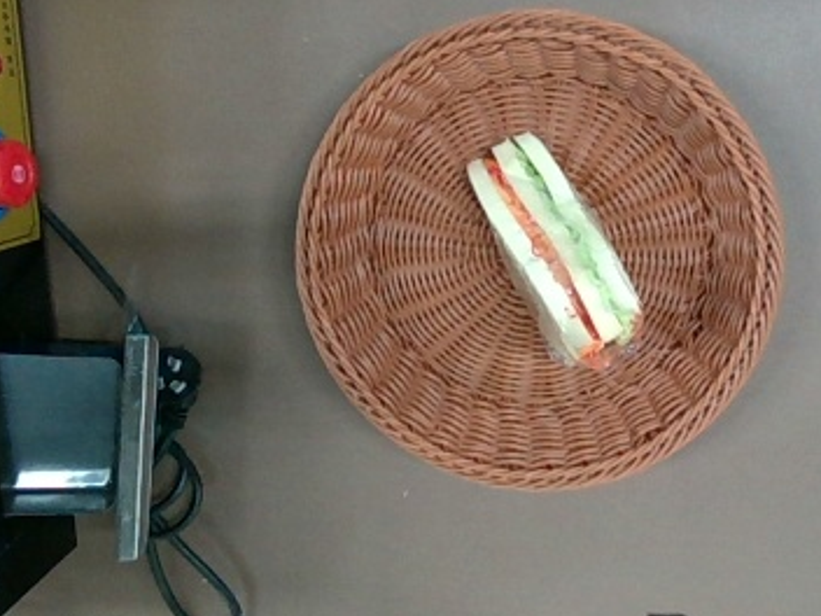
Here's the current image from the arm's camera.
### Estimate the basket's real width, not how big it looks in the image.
29.3cm

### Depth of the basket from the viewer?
60.0cm

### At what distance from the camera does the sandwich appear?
50.3cm

